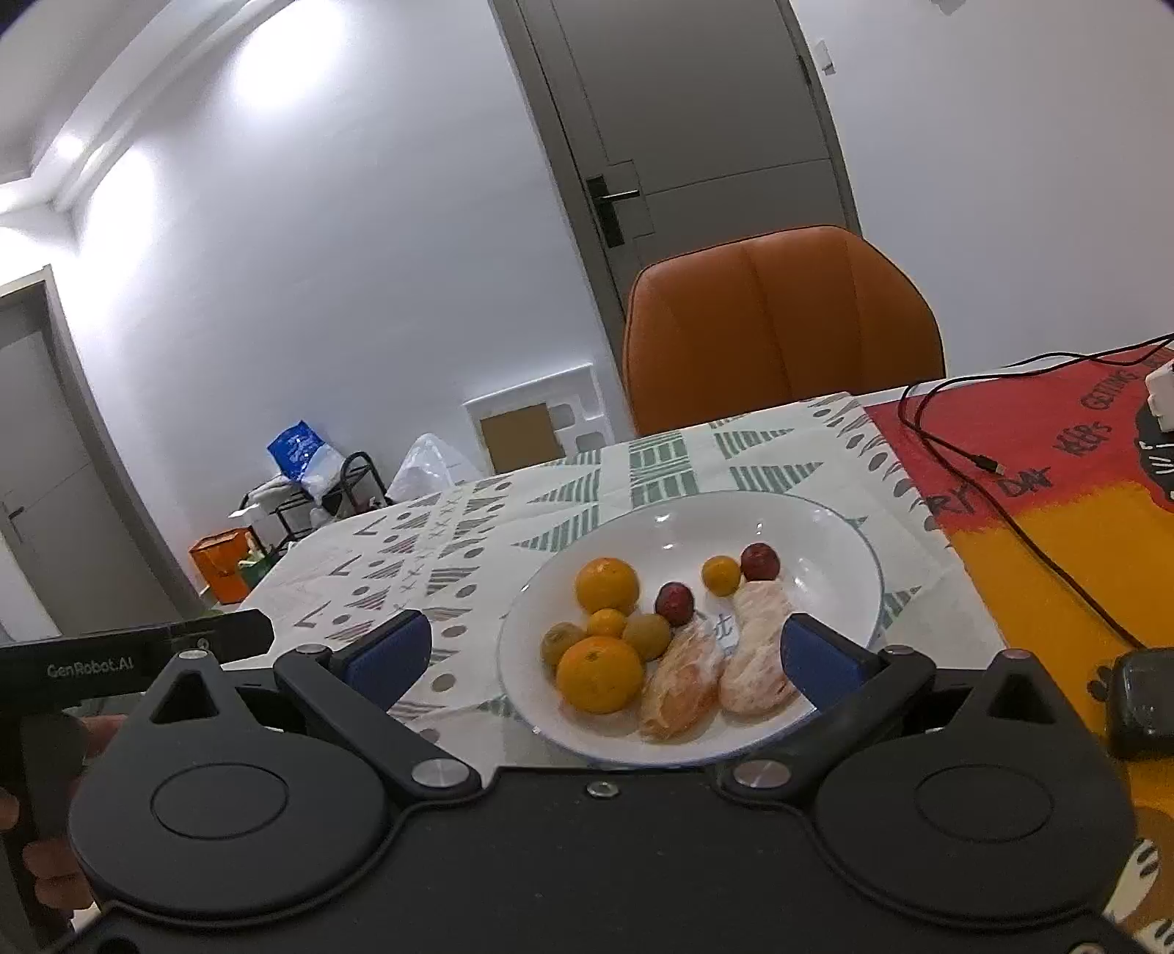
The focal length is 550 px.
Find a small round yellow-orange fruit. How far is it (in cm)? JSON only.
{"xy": [601, 671], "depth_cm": 25.7}
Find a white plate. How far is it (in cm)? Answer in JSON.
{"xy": [829, 564], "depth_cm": 28.3}
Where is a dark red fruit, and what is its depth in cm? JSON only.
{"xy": [760, 561], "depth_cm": 31.1}
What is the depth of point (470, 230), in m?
1.59
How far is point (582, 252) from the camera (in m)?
1.61
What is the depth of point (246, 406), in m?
1.93
